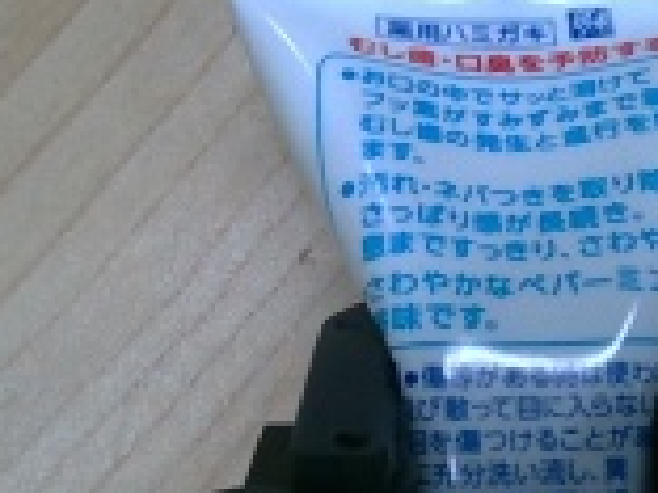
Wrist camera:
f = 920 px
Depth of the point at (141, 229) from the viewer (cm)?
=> 12.5 centimeters
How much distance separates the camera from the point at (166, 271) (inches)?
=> 4.9 inches
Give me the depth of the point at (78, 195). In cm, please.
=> 12.6 centimeters
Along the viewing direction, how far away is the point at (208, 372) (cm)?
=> 12.3 centimeters
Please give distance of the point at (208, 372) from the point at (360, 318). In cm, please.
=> 2.2 centimeters
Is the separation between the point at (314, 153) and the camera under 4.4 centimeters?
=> no
